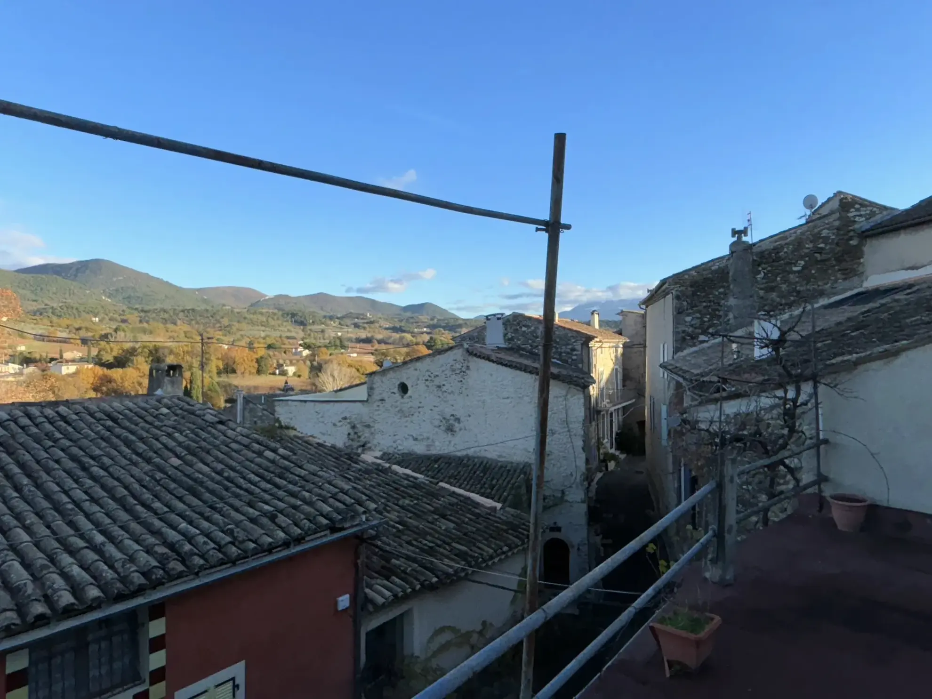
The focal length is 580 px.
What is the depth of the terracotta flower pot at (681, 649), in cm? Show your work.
Endpoints: (654, 639), (721, 620)
Actual size ≈ 31.9 cm
Size in pixels = √((721 - 654)² + (639 - 620)²) = 70 px
Distance = focal length · actual size / size in pixels = 580 · 31.9 / 70 = 264.3 cm
